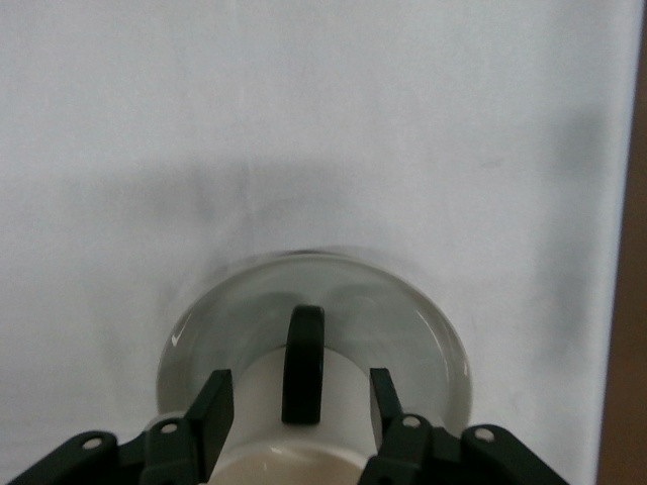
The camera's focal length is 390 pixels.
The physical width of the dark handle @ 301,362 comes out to 0.6 inches.
